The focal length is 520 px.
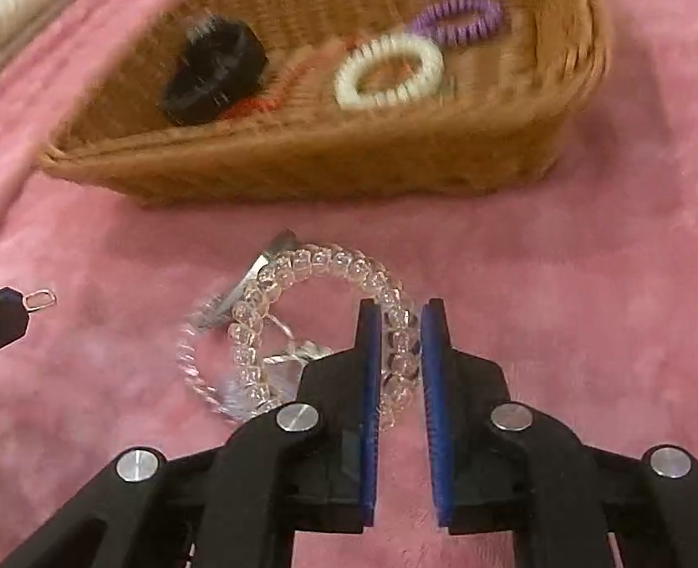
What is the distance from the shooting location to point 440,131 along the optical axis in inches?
5.77

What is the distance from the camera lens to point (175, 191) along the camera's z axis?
248 millimetres

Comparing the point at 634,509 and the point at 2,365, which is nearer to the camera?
the point at 634,509

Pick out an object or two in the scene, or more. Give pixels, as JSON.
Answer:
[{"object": "black chunky band", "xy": [211, 73]}, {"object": "cream coil hair tie", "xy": [389, 73]}, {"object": "wicker basket", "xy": [319, 161]}, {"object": "purple coil hair tie", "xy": [457, 20]}, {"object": "clear coiled bracelet", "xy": [319, 294]}]

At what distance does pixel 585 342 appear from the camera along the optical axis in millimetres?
151

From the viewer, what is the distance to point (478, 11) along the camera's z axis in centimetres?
24.8

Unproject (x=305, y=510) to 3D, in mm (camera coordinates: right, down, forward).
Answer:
(-7, 35, 73)

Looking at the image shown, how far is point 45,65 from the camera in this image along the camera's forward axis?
0.50 metres

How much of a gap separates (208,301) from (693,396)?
7.54 inches

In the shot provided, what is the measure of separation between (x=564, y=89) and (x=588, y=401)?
0.306ft

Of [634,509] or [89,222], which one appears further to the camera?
[89,222]

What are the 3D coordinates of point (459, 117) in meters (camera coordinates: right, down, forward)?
(0.032, -0.048, 0.141)

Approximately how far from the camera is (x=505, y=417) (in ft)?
0.27

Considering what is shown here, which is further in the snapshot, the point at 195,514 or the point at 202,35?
the point at 202,35

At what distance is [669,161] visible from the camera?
169 mm

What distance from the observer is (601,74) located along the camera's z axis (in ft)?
0.42

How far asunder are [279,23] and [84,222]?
0.18 m

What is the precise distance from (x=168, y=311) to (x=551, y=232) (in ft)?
0.55
